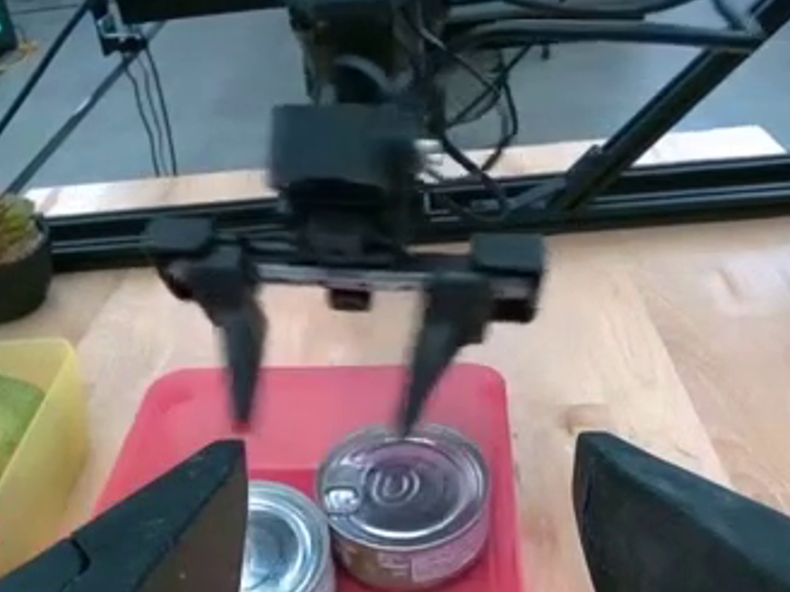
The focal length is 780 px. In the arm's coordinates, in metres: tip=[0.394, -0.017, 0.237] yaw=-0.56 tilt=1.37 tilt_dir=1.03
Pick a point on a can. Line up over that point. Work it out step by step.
Can: at (401, 496)
Where the gripper would land: below the picture
Offset right in the picture ≈ 0.000 m
Offset up in the picture ≈ 0.192 m
Picture right, in the arm's axes = (cos(yaw), sin(yaw)) = (cos(-0.56), sin(-0.56)) = (0.847, -0.531)
Picture up, in the arm's axes = (-sin(yaw), cos(yaw)) = (0.531, 0.847)
Move = offset right × picture right + offset up × picture up = 0.000 × (0.847, -0.531) + 0.192 × (0.531, 0.847) = (0.102, 0.163) m
Goal = tip + move = (0.394, -0.017) + (0.102, 0.163) = (0.496, 0.146) m
Length of the move = √(0.102² + 0.163²) = 0.192 m
Lined up before moving (within 0.02 m)? 0.192 ≥ 0.02, so no
